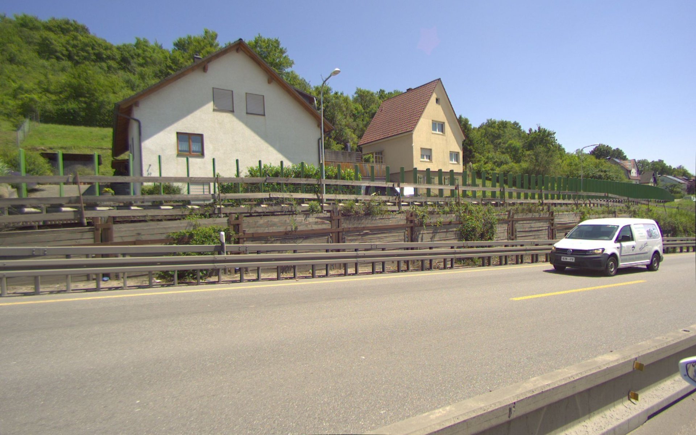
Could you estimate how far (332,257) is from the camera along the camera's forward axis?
1023 cm

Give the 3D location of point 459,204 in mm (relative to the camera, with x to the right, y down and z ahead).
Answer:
(4373, -614, 14365)

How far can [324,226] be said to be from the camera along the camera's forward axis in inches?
437

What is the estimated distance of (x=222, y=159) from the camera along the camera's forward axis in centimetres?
2193

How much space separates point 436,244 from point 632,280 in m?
5.89

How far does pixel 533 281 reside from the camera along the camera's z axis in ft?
30.4

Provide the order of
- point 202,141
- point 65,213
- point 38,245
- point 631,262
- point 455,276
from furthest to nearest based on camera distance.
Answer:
point 202,141, point 631,262, point 455,276, point 65,213, point 38,245

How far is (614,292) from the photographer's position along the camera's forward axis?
7.96 metres

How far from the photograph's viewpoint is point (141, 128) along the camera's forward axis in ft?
63.8

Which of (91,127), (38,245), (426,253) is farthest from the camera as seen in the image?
(91,127)

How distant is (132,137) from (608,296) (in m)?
21.6

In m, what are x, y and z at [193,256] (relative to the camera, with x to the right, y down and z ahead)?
(-3.70, 0.82, 8.37)

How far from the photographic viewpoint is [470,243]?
46.1ft

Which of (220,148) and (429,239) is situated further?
(220,148)

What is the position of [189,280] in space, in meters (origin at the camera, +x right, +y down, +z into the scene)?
(-3.87, 1.40, 8.58)

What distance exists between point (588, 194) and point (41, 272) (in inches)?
1029

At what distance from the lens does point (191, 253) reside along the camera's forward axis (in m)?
9.02

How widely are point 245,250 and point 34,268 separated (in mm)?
4409

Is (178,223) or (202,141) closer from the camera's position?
(178,223)

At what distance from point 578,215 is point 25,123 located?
53.5 metres

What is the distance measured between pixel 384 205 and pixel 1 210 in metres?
9.92

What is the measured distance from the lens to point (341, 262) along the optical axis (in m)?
11.4
